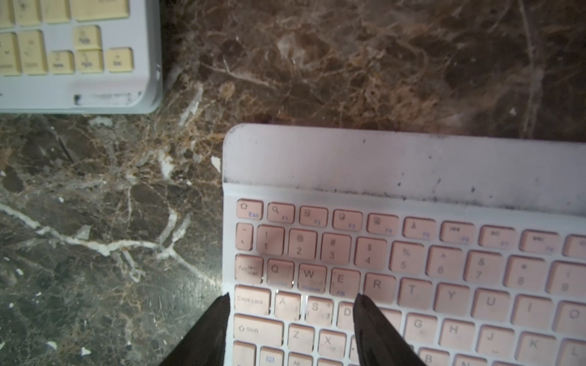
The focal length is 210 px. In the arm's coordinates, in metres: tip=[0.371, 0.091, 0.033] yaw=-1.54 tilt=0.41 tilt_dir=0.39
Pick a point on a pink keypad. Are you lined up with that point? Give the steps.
Pink keypad: pixel (412, 252)
Going straight down, the gripper lands at: (295, 285)
Gap right in the picture ~ 0.058 m
Gap up in the picture ~ 0.019 m
Picture right, in the arm's axes = (cos(yaw), sin(yaw)) = (cos(-1.54), sin(-1.54)) = (0.031, -1.000)
Picture up, in the arm's axes = (-sin(yaw), cos(yaw)) = (1.000, 0.031)
Move = gap right * picture right + gap up * picture up = 0.058 * (0.031, -1.000) + 0.019 * (1.000, 0.031) = (0.021, -0.057) m
Goal = tip + move = (0.371, 0.091) + (0.021, -0.057) = (0.392, 0.034) m
Distance to move = sqrt(0.021**2 + (-0.057)**2) = 0.061 m
Lined up (within 0.02 m)? 0.061 >= 0.02, so no
